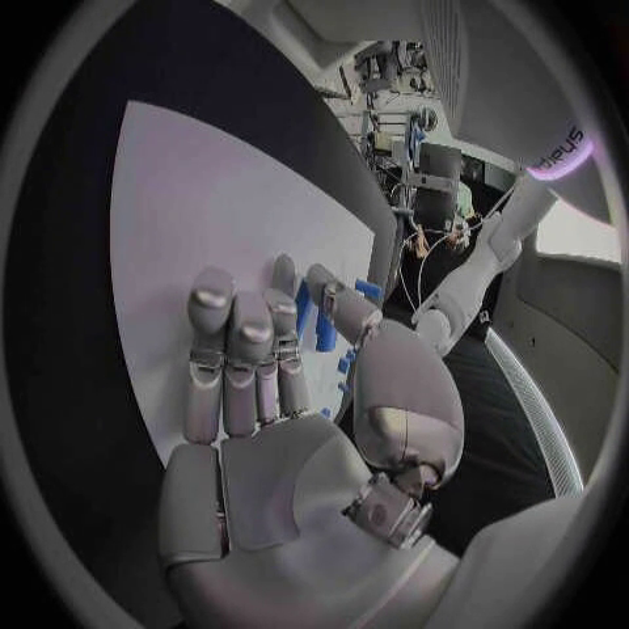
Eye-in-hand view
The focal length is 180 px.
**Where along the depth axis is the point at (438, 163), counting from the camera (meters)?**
Looks like 0.852 meters.

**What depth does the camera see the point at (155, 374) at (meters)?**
0.070 meters or so.

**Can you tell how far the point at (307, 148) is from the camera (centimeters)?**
The depth is 12.6 centimeters.

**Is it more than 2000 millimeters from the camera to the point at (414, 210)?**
No.

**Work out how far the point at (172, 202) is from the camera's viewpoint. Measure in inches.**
That's 2.4 inches.

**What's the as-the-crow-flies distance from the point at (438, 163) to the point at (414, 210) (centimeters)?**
Just about 33.6 centimeters.

